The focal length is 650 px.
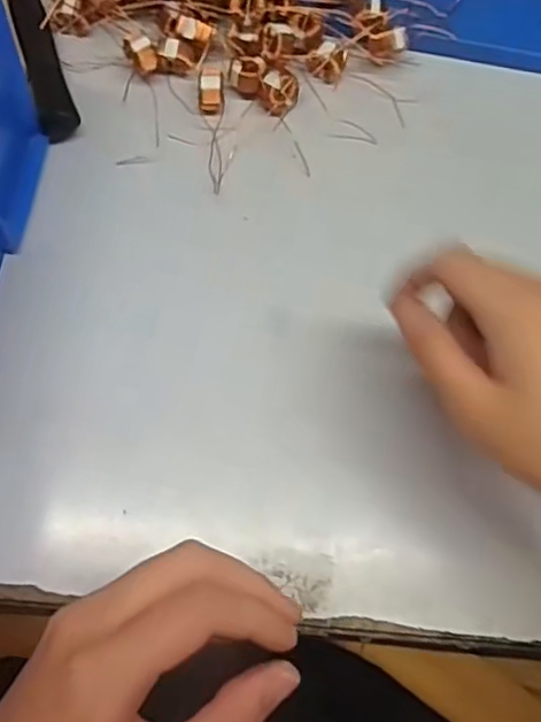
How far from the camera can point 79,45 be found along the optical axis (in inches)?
17.24

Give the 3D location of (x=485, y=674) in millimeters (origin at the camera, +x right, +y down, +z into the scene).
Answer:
(122, 178, 388)

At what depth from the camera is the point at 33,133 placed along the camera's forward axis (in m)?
0.392

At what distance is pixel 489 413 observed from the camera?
25.9cm

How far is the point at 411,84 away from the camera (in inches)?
18.03

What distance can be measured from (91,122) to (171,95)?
5.5cm

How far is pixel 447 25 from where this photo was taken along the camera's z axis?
435 mm

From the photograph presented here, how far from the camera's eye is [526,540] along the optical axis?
38.0 centimetres

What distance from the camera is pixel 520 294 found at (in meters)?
0.253

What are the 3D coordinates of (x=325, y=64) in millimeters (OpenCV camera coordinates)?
(35, -193, 419)

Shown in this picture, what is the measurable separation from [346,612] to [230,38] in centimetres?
35.3

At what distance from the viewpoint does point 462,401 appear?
0.266 meters

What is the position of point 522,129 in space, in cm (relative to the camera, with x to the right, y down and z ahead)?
(16.6, -15.6, 43.8)

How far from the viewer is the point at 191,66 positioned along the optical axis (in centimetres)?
41.7
